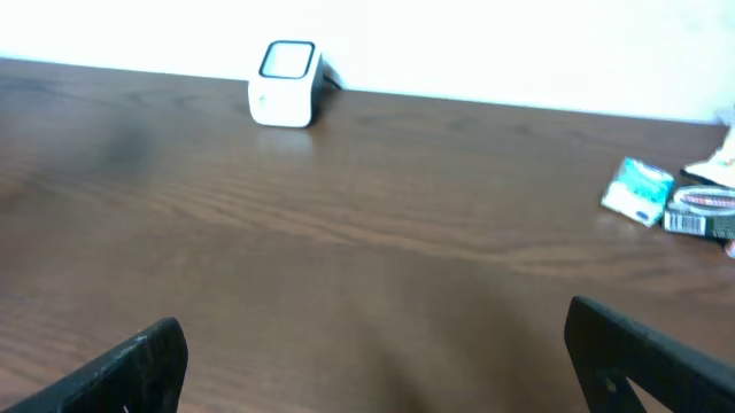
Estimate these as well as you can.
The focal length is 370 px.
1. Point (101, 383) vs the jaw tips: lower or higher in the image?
Lower.
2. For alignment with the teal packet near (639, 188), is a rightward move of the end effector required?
yes
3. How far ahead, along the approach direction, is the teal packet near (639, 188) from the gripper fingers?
Roughly 29 centimeters.
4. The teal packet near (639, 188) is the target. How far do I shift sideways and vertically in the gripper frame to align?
28 centimeters right, 7 centimeters down.
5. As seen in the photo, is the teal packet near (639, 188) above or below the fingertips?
Above.
